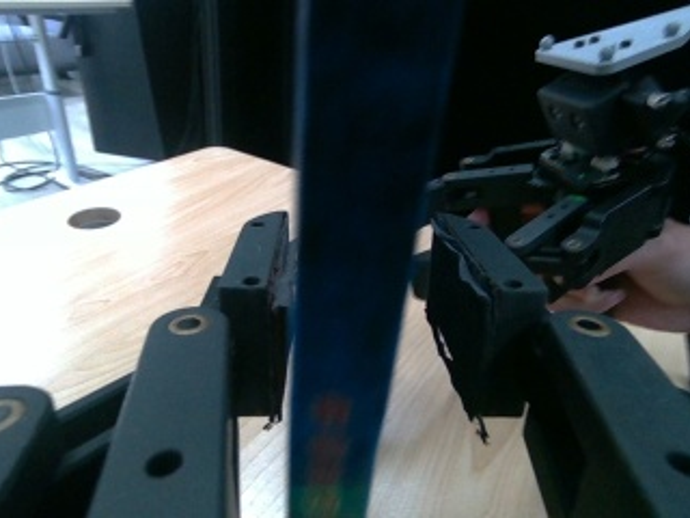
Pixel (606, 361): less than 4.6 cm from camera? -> nope
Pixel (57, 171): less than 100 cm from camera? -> nope
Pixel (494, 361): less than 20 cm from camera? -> yep
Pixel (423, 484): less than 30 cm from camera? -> yep
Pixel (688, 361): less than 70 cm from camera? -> yep
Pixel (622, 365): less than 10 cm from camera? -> yep
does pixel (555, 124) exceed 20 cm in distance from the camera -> yep
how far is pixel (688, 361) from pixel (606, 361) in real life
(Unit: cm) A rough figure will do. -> Around 37 cm.
